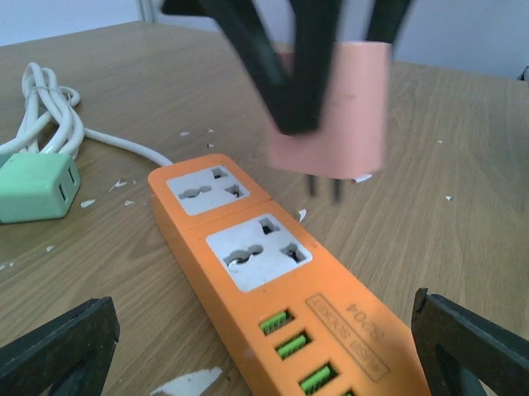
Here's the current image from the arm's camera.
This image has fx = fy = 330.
> The orange power strip stays put; if you carried the teal adapter there, would you move it right or left across the image? Format: JSON
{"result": "right"}
> In terms of distance from the camera, is the orange power strip closer or farther than the teal adapter? Format: JSON
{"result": "closer"}
> The teal adapter is the goal: which vertical direction on screen gets the orange power strip there? Format: JSON
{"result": "up"}
